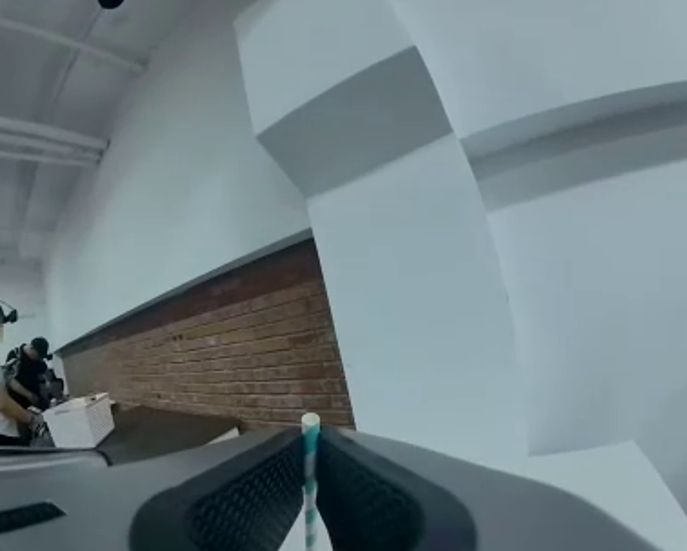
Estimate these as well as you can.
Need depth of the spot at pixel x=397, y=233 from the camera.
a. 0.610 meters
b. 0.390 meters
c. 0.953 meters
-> a. 0.610 meters
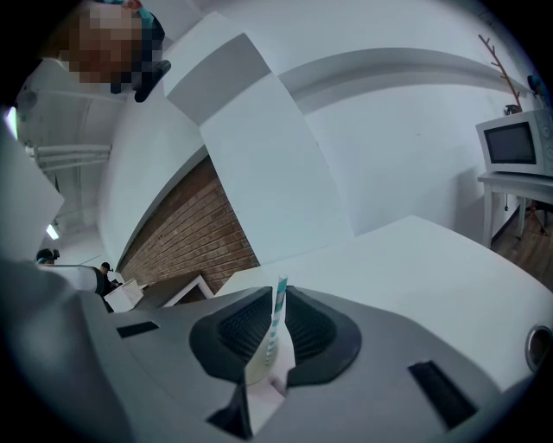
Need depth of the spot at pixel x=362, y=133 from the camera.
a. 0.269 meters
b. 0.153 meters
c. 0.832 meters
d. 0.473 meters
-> d. 0.473 meters
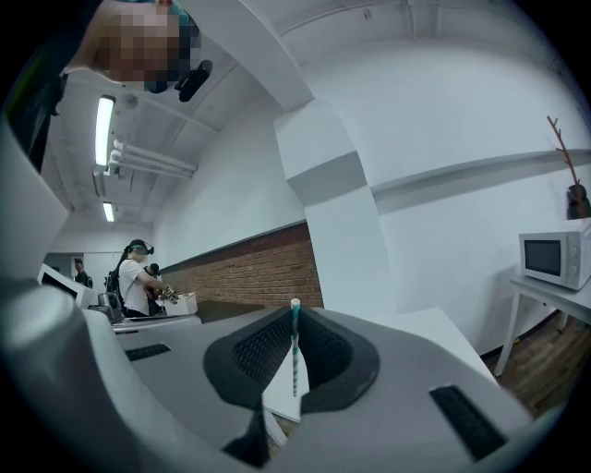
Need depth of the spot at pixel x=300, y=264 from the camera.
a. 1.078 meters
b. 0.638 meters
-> a. 1.078 meters
